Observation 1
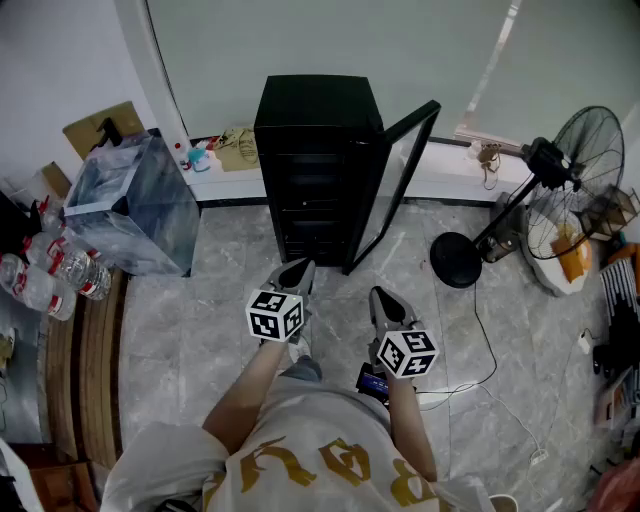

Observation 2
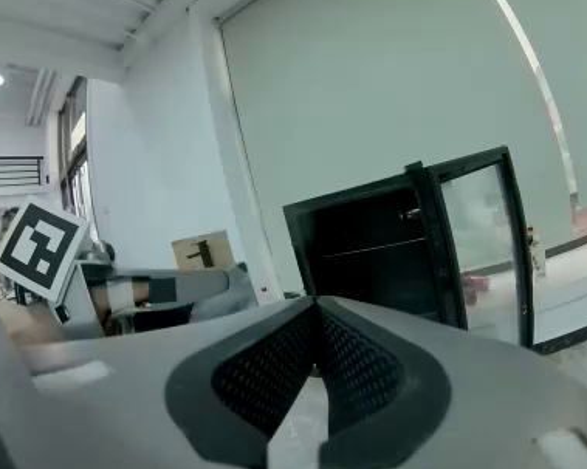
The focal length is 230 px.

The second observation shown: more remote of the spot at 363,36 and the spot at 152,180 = The spot at 152,180.
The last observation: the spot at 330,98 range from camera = 107.3 cm.
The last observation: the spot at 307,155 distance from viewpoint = 121.3 cm.
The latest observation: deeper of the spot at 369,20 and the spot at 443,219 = The spot at 369,20.
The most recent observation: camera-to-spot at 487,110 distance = 73.9 cm.
